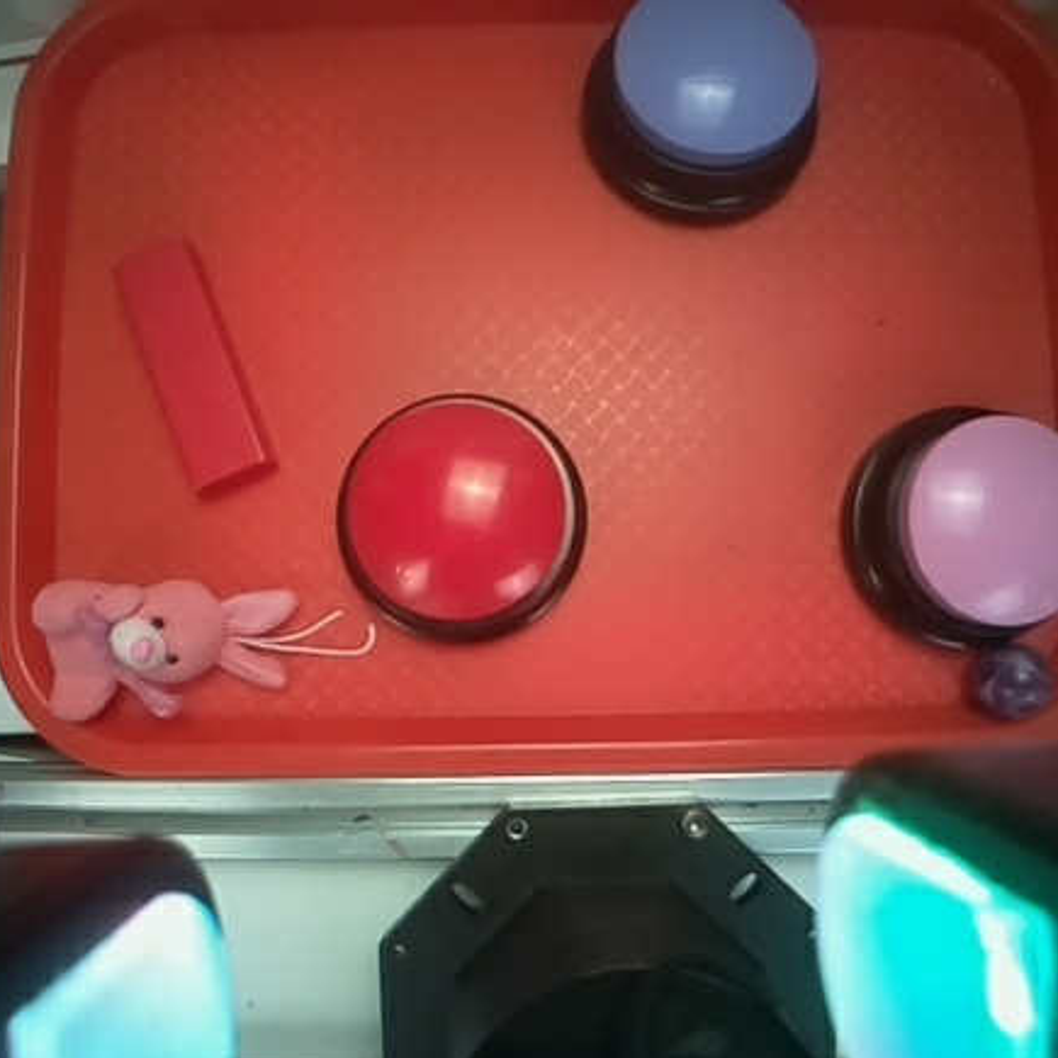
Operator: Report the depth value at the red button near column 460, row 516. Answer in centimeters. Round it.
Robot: Around 26 cm.
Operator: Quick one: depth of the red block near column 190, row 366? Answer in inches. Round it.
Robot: Looks like 11 in.
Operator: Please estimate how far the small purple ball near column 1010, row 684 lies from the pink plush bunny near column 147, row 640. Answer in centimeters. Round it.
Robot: The distance is about 30 cm.
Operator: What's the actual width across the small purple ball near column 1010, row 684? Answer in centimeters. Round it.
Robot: 3 cm or so.
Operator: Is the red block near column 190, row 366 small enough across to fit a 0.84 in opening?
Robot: no
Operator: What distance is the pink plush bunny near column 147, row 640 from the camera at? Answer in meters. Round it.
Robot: Roughly 0.27 m from the viewpoint.
